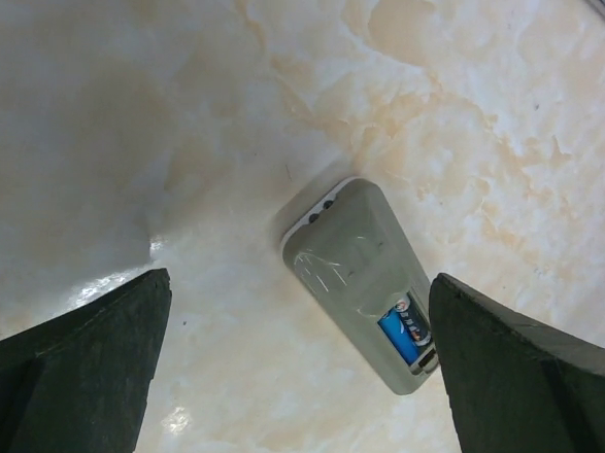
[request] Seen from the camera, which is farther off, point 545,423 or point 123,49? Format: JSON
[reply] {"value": "point 123,49"}
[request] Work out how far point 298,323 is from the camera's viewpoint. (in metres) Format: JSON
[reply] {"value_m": 0.207}
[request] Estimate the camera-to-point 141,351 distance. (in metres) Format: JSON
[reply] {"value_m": 0.125}
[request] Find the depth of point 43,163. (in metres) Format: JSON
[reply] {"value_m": 0.130}
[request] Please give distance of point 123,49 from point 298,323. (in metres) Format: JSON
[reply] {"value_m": 0.134}
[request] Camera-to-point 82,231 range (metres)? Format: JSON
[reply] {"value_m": 0.143}
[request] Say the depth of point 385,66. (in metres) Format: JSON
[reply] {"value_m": 0.178}
